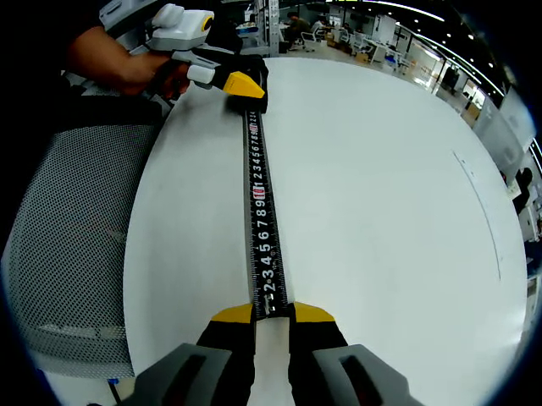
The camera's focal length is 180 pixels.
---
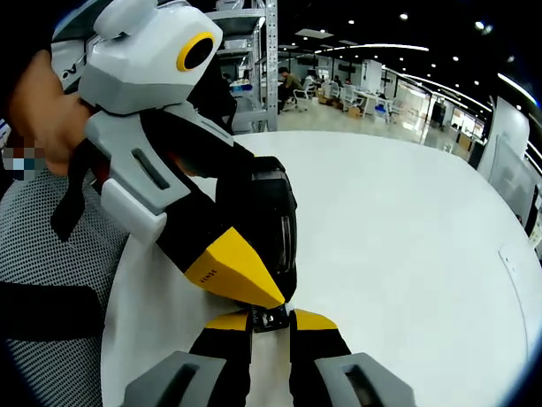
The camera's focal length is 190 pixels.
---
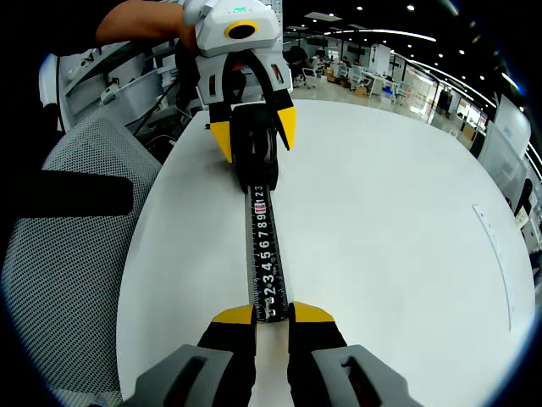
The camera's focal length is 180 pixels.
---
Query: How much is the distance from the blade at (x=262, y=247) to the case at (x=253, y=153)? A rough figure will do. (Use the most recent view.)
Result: The real-world distance between the blade at (x=262, y=247) and the case at (x=253, y=153) is approximately 10 cm.
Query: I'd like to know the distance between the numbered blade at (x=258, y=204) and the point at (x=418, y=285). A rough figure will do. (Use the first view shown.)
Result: The 3D distance between the numbered blade at (x=258, y=204) and the point at (x=418, y=285) comes to 18 cm.
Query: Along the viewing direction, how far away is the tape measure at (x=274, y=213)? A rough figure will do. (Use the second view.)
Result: The camera sees the tape measure at (x=274, y=213) at a depth of 9 cm.
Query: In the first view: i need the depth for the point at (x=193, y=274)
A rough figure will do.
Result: Looking through the camera, the point at (x=193, y=274) is about 14 cm away.
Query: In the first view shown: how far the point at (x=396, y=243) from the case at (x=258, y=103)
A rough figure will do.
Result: Straight-line distance, the point at (x=396, y=243) to the case at (x=258, y=103): 24 cm.
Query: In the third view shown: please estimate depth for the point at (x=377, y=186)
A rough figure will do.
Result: From where the picture was taken, the point at (x=377, y=186) is about 20 cm away.
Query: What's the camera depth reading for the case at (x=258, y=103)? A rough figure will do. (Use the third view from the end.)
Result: Measured from the camera, the case at (x=258, y=103) is 21 cm away.
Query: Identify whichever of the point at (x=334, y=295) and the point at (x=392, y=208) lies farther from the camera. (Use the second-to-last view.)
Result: Between the point at (x=334, y=295) and the point at (x=392, y=208), the object deeper in the scene is the point at (x=392, y=208).
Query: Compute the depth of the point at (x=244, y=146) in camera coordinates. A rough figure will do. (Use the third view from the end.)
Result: The camera sees the point at (x=244, y=146) at a depth of 19 cm.
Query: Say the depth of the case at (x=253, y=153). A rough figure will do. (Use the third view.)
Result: The z-distance from the camera to the case at (x=253, y=153) is 18 cm.
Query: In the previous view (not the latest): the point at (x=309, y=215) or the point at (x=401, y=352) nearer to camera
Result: Checking the point at (x=309, y=215) against the point at (x=401, y=352), the one with less depth is the point at (x=401, y=352).
